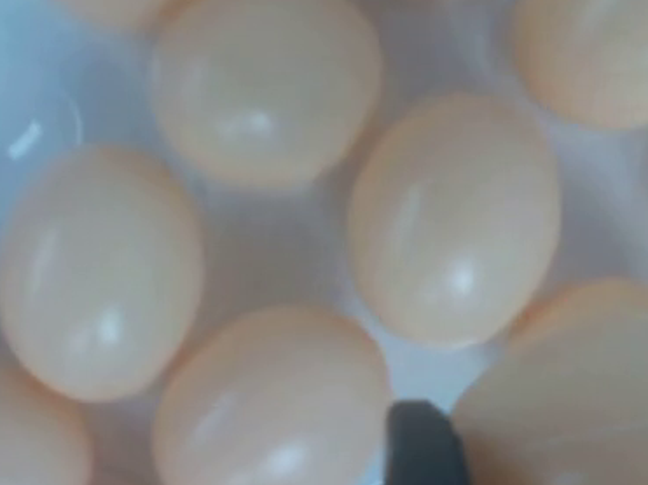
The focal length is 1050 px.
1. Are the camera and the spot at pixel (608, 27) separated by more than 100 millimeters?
Yes.
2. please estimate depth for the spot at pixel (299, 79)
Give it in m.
0.206 meters.
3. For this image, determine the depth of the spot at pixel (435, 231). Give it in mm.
208 millimeters.
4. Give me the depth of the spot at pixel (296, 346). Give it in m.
0.214 meters.
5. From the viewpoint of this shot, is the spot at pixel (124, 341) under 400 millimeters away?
Yes.
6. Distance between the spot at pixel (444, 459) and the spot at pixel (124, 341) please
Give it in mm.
119 millimeters.
